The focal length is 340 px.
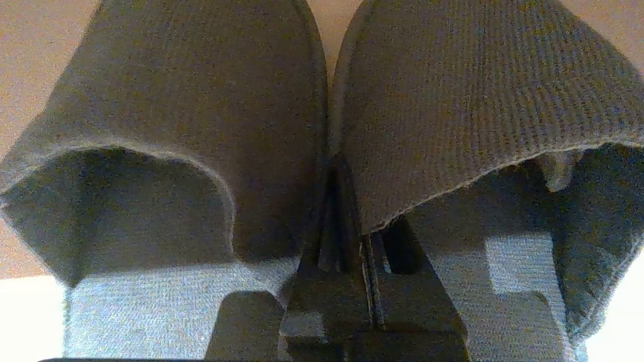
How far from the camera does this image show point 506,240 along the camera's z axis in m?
0.15

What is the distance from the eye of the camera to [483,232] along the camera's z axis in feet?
0.47

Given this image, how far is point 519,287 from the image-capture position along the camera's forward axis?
0.14 metres

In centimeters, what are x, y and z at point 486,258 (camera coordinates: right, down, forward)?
(7.0, 3.3, 14.5)

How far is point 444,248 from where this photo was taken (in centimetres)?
14.4

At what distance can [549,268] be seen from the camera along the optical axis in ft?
0.47

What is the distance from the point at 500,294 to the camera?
0.14 metres

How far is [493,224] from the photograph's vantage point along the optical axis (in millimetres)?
144

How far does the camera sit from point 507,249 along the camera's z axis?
0.477 feet

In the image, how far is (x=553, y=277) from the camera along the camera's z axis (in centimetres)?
14.2
